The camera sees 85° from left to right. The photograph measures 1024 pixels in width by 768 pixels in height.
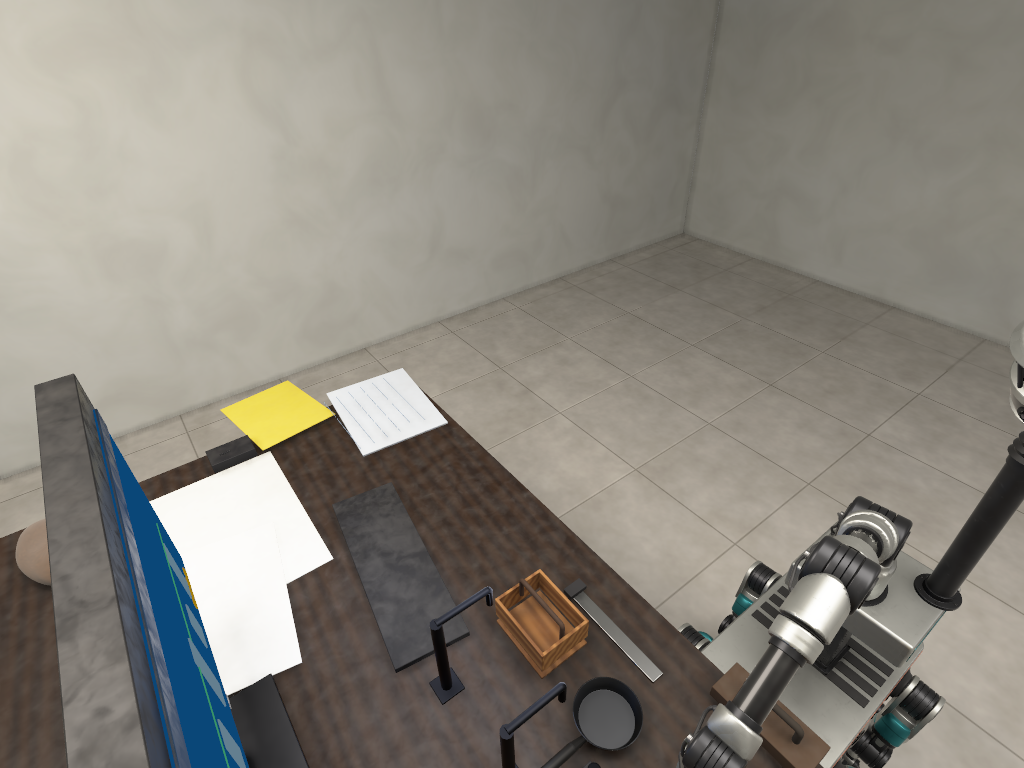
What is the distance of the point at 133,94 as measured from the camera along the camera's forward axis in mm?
2578

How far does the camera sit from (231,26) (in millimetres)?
2679

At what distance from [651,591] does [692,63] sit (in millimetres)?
4235

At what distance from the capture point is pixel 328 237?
3.434m

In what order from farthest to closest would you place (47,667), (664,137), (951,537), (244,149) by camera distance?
(664,137) → (244,149) → (951,537) → (47,667)

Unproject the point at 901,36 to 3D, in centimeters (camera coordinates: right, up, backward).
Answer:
(250.4, 223.4, -362.1)

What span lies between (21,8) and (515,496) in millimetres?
2748

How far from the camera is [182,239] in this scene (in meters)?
2.966

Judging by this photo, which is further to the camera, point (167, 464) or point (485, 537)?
point (167, 464)

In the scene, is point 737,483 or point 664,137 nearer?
point 737,483

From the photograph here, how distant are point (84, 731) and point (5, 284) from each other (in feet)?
9.722

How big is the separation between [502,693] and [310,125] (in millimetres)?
2990

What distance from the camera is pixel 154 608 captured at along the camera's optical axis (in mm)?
765

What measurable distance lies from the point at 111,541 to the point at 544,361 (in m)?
3.141

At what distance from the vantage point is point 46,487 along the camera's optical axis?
788 millimetres

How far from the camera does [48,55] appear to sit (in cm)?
235.6

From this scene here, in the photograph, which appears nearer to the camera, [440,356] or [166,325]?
[166,325]

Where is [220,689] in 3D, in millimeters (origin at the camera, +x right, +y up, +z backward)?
(-505, -529, -976)

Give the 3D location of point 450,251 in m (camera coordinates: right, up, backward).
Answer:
(-0.438, 0.944, -4.016)

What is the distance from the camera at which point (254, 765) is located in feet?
3.732

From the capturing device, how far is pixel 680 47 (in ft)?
14.554

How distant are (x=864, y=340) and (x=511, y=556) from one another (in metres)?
3.447

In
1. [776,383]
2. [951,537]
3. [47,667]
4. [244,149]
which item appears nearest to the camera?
[47,667]
